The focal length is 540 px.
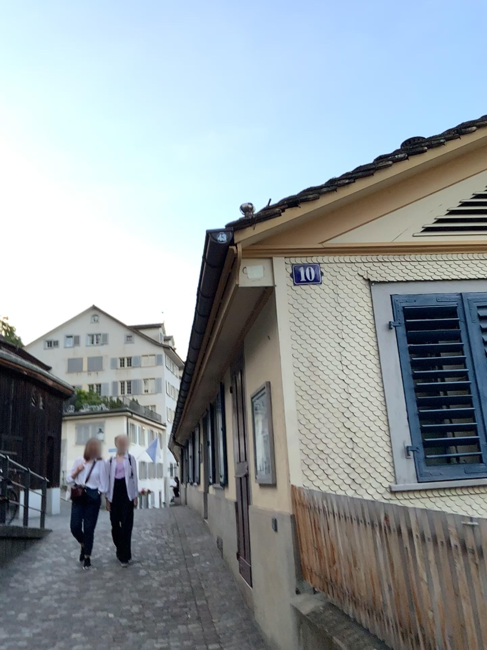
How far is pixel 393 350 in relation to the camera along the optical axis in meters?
3.71

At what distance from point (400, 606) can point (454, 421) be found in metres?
2.00

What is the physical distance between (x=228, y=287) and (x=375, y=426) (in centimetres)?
150

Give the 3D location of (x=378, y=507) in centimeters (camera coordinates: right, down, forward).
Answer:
(53, 74, 211)

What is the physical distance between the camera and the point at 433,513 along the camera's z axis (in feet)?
5.73

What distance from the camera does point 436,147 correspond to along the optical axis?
3965 mm

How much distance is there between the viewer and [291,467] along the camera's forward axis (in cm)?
343

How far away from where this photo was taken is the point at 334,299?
12.5ft

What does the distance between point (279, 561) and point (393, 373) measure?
143 centimetres

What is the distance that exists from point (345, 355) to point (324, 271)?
0.62 m

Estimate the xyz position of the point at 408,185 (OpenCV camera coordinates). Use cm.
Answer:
(126, -101, 412)

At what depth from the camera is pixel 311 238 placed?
3934mm

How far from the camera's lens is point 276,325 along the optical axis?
3.69 m

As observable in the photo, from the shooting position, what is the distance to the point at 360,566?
2.35 meters

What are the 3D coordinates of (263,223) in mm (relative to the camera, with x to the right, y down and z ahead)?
(147, -652, 3736)

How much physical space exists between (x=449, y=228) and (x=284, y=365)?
1.62 m

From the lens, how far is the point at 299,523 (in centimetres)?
324
